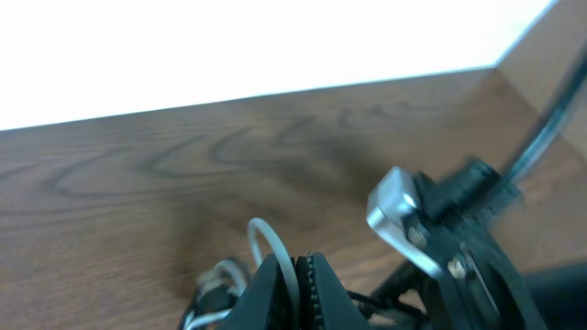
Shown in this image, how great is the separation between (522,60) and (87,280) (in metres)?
0.997

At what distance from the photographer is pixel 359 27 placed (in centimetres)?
50.2

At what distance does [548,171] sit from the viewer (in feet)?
2.040

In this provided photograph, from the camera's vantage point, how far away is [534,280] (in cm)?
14.2

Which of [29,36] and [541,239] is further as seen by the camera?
[541,239]

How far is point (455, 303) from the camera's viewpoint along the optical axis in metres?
0.137

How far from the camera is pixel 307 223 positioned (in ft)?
1.392

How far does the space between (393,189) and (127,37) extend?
0.372 metres

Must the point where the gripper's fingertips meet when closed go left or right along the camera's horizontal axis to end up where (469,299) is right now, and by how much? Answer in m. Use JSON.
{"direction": "right", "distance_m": 0.080}

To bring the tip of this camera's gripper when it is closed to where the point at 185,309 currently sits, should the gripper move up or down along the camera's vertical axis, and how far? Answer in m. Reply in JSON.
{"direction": "down", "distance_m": 0.127}

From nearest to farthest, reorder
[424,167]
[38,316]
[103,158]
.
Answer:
[38,316]
[103,158]
[424,167]

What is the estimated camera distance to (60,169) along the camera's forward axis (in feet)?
1.249

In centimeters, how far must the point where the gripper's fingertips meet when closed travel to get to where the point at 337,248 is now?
33.4

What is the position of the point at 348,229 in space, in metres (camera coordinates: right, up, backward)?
(0.077, -0.094, -0.435)

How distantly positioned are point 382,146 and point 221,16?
1.111ft

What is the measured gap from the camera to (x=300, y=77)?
0.542m

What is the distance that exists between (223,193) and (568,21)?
833mm

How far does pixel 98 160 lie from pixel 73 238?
10.8 centimetres

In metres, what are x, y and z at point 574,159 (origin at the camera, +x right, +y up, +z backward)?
(0.633, 0.012, -0.670)

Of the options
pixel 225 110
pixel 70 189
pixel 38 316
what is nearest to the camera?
pixel 38 316

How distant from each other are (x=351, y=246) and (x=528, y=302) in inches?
11.67

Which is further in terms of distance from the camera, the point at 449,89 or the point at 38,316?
the point at 449,89

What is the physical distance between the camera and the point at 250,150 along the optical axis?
0.468 meters

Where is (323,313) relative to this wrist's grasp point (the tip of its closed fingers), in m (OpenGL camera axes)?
(0.007, 0.003, 0.034)

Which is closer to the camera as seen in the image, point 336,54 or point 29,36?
point 29,36

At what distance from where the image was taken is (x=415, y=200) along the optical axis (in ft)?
0.410

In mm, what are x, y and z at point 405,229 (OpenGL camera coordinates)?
(46, -27, -124)
